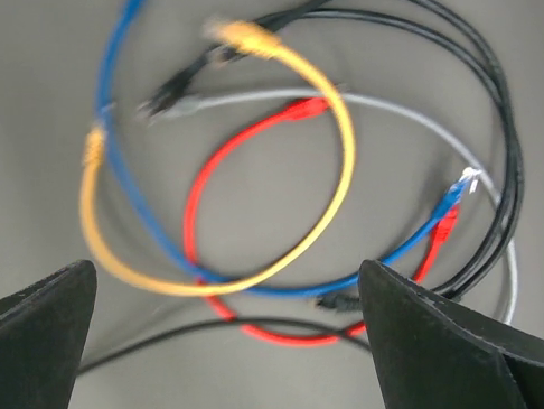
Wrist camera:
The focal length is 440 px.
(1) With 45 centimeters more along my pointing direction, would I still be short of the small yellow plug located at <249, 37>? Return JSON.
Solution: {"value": false}
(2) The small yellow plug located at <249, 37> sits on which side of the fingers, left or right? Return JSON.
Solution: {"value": "right"}
